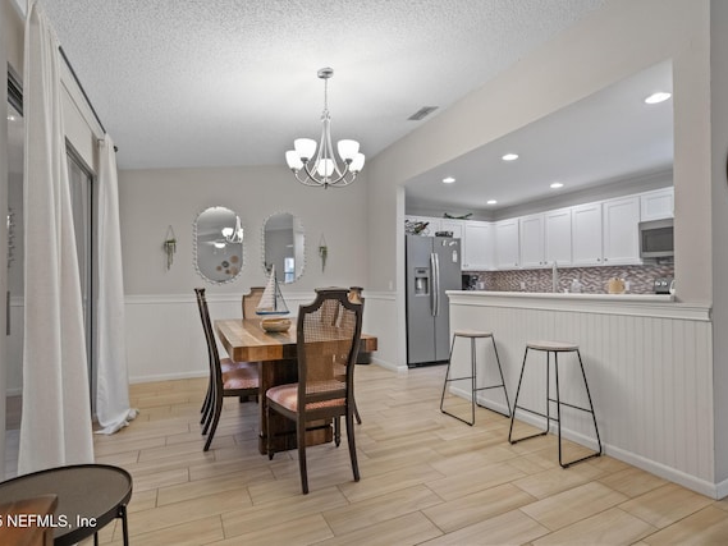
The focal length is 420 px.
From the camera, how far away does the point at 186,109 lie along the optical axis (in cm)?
368

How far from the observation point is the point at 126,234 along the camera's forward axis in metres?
4.91

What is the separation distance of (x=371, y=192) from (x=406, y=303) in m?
1.63

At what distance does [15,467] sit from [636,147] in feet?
16.9

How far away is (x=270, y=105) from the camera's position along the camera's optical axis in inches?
147

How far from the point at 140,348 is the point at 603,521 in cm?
478

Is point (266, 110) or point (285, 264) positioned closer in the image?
point (266, 110)

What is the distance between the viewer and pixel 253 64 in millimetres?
3007

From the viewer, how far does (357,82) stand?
3.40 m

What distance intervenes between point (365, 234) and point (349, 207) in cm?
43

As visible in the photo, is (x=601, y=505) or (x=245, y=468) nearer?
(x=601, y=505)

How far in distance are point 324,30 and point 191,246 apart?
3.36 m

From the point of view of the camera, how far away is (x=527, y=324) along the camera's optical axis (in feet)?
11.0

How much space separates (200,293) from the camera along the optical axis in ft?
10.3

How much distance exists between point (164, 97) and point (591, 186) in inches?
198

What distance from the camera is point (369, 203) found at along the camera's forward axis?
5902 millimetres

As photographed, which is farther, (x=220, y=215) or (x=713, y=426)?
(x=220, y=215)

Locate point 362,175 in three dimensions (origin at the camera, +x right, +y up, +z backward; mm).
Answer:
(-18, 1383, -5949)

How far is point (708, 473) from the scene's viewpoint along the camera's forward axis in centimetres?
217

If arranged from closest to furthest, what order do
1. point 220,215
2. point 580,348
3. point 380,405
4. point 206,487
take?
1. point 206,487
2. point 580,348
3. point 380,405
4. point 220,215

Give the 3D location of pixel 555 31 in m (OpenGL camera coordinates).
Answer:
(1.32, 1.66, -2.87)

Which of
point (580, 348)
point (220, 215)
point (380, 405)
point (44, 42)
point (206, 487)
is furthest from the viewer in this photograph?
point (220, 215)

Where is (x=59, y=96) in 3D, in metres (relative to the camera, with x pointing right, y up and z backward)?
(-1.56, 0.91, -2.15)
